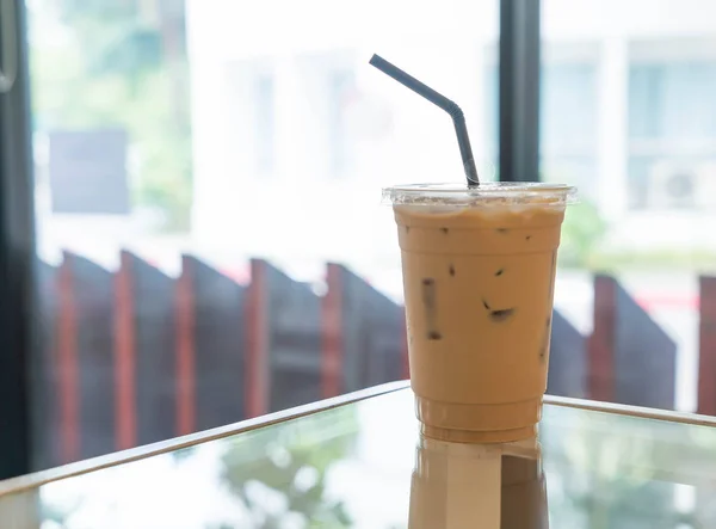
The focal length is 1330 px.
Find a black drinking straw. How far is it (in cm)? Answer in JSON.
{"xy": [442, 105], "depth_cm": 68.6}
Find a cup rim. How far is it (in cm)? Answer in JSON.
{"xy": [479, 194], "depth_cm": 65.7}
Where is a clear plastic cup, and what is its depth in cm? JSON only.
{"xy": [479, 302], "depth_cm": 66.7}
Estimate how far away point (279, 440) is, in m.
0.738
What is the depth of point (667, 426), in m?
0.768
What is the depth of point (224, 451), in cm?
71.5
